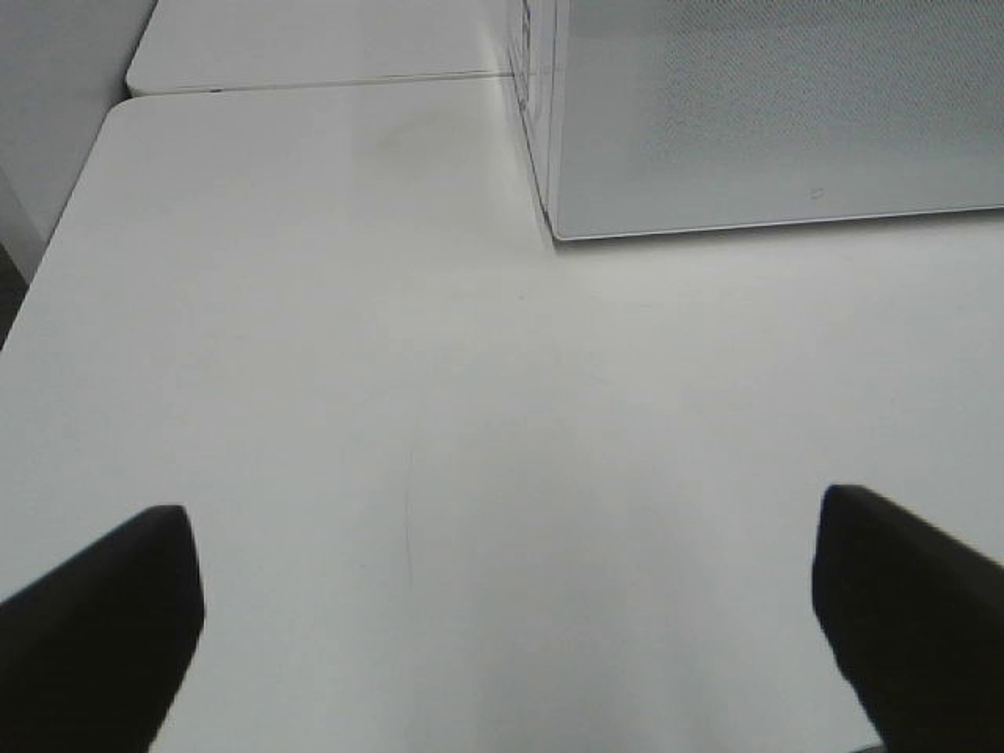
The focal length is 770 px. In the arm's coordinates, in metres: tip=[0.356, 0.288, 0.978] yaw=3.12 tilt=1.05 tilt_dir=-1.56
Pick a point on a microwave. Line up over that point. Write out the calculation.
Microwave: at (678, 116)
Going straight down, the gripper lands: below the picture
Error right in the picture ≈ 0.104 m
Error up in the picture ≈ 0.349 m
Picture right, in the arm's axes = (cos(yaw), sin(yaw)) = (cos(3.12), sin(3.12)) = (-1.000, 0.022)
Picture up, in the arm's axes = (-sin(yaw), cos(yaw)) = (-0.022, -1.000)
Move = error right × picture right + error up × picture up = 0.104 × (-1.000, 0.022) + 0.349 × (-0.022, -1.000) = (-0.112, -0.347) m
New position = tip + move = (0.356, 0.288) + (-0.112, -0.347) = (0.244, -0.059) m
Length of the move = √((-0.112)² + (-0.347)²) = 0.365 m
Lined up before moving (within 0.02 m)? 0.365 ≥ 0.02, so no
